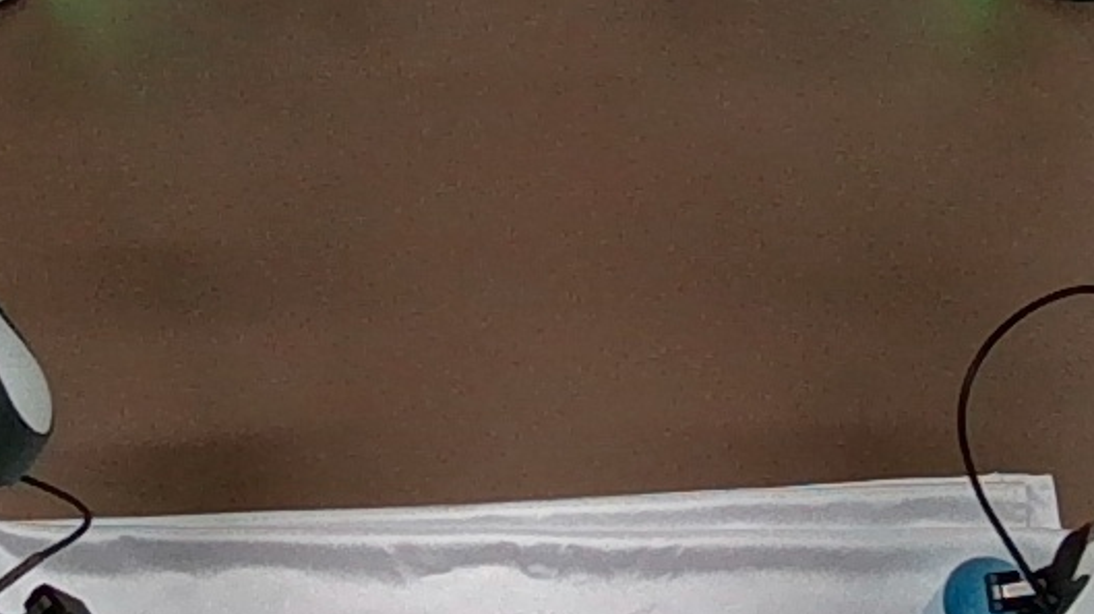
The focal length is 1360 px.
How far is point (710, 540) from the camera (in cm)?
106.9
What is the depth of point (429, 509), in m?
1.10
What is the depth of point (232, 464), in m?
1.12
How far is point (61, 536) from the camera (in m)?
1.08
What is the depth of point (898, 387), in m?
1.13
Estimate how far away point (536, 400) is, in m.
1.14
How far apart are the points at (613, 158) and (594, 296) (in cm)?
13.5
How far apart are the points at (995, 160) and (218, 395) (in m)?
0.71
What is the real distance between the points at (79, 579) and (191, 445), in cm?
14.1
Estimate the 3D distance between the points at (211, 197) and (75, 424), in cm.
23.6
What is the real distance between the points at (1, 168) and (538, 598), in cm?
62.0
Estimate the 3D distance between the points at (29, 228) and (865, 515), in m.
0.76
